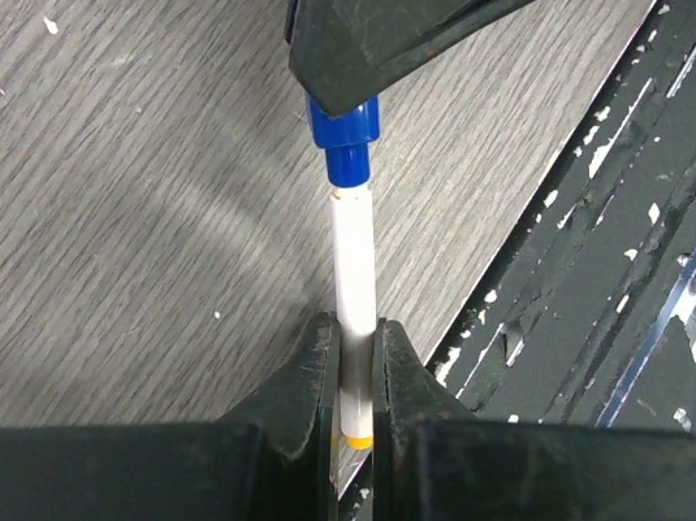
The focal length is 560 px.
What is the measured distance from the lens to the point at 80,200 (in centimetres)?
13.4

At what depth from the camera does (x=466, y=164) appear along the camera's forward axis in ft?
0.537

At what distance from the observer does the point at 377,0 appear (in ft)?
0.280

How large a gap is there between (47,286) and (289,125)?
0.071 metres

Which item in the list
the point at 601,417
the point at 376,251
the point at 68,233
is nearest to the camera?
the point at 68,233

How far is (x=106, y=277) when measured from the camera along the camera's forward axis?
0.136 meters

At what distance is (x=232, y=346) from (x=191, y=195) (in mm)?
40

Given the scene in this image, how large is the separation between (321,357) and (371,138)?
43 mm

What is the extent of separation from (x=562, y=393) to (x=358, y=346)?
9.2 centimetres

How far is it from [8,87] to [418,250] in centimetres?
10.8

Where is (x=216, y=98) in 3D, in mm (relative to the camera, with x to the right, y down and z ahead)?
(-33, -41, 142)

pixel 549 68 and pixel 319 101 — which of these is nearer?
pixel 319 101

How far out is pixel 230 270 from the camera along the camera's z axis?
0.475 feet

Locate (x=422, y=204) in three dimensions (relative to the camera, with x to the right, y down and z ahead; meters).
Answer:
(0.021, -0.016, 0.160)

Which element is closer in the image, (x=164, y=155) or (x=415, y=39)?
(x=415, y=39)

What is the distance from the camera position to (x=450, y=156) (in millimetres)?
162

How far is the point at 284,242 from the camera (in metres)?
0.149

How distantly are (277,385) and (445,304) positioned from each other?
79mm

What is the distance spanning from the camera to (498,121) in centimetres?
16.6

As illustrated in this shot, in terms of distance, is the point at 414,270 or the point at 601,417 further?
the point at 601,417

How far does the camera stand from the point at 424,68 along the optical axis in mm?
159

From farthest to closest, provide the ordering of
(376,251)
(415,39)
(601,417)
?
(601,417), (376,251), (415,39)

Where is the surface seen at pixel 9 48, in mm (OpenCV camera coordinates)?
(-76, -48, 128)
